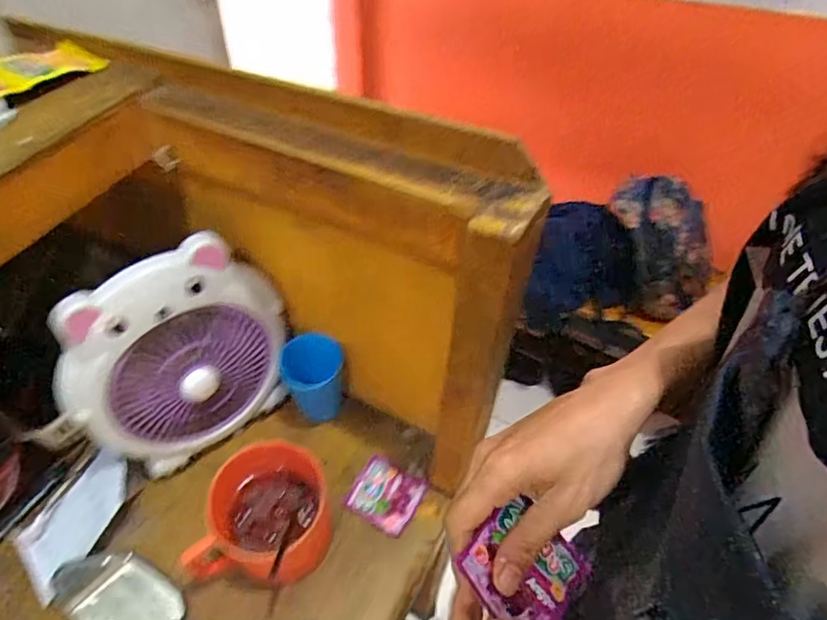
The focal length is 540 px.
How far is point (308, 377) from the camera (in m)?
0.642
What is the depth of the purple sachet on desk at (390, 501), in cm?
62.9
